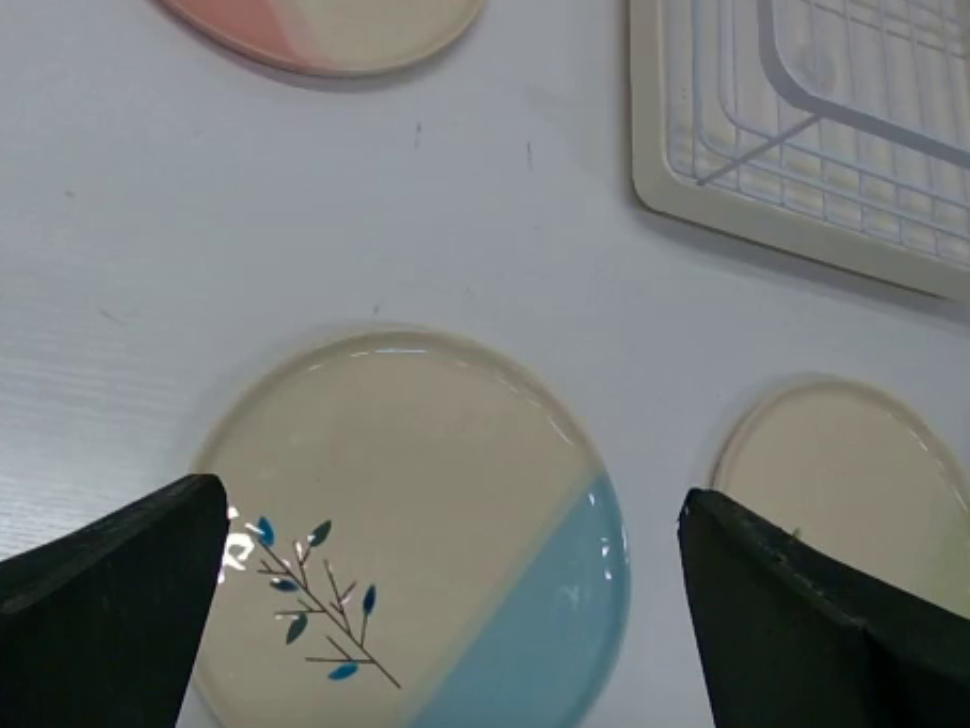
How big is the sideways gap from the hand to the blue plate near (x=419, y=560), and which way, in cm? left: 2.2 cm
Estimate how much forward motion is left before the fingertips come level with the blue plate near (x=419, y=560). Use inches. 3.9 in
